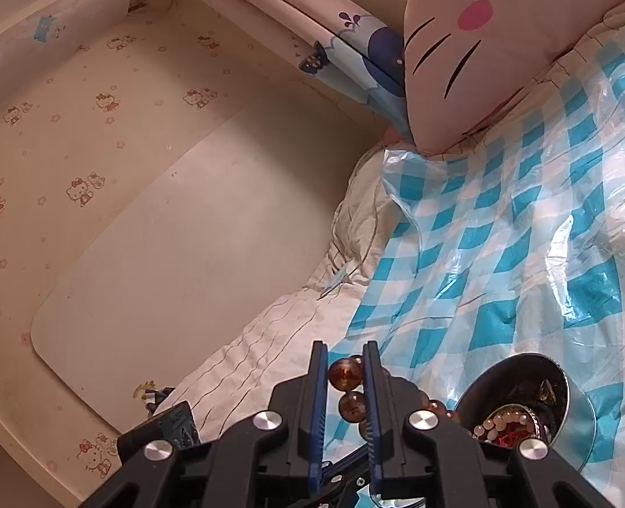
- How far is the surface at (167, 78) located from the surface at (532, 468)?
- About 143.2 centimetres apart.
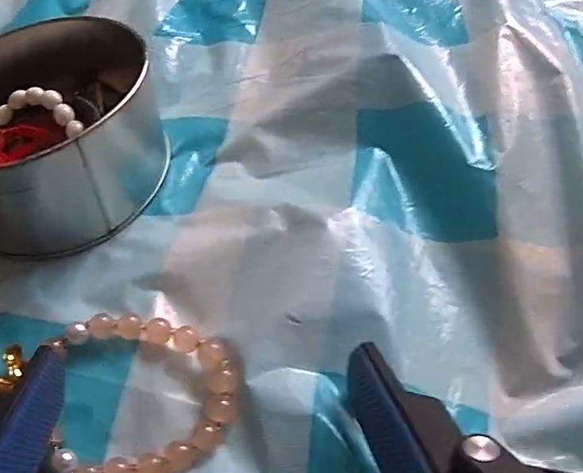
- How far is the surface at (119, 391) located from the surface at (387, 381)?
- About 7.5 centimetres apart.
